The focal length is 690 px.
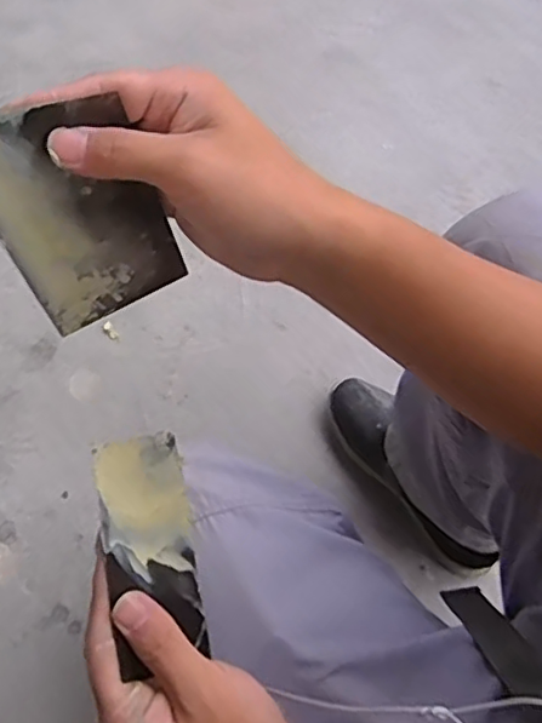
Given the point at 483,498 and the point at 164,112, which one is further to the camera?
the point at 483,498

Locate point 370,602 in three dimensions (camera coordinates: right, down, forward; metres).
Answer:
(0.071, 0.173, 0.541)

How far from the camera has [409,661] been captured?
0.51 meters

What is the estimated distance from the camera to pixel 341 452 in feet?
2.87

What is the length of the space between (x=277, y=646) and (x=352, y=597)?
0.07 metres

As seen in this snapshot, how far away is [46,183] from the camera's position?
0.29m

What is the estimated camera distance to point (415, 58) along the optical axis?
110.0cm

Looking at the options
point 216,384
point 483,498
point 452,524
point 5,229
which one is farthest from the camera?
point 216,384

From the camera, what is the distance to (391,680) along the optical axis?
49.3 cm

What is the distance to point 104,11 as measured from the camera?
1047mm

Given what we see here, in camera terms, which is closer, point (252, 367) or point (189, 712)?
point (189, 712)

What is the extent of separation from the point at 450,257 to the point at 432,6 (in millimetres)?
1028

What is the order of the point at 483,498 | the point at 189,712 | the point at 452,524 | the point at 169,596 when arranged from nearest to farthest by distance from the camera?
the point at 189,712 → the point at 169,596 → the point at 483,498 → the point at 452,524

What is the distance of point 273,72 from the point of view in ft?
3.46

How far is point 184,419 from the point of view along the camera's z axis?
0.86 m

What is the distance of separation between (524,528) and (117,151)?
40.9 centimetres

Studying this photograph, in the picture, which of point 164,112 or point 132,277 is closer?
point 164,112

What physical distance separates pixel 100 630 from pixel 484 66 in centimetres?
109.6

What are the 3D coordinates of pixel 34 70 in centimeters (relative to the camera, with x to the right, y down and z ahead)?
(-37.0, -45.4, 100.3)

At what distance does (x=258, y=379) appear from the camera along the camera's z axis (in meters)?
0.90

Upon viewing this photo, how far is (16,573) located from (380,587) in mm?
436

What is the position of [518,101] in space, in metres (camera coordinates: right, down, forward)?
(0.412, -0.439, 1.119)

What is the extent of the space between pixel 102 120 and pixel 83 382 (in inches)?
24.28
